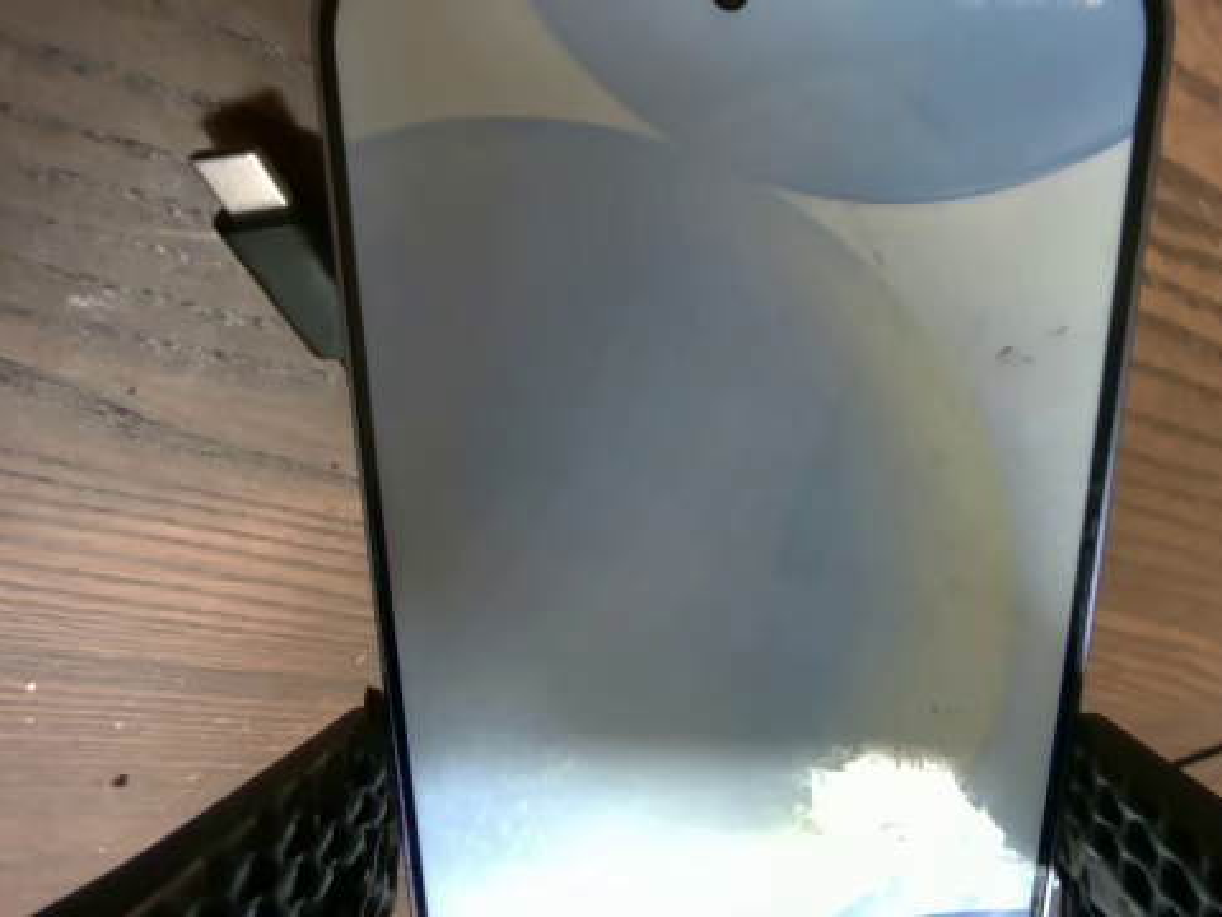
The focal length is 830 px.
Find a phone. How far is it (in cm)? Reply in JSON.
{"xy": [739, 227], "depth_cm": 7.1}
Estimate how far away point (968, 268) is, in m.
0.07
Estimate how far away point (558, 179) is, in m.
0.07
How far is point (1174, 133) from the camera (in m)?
0.12
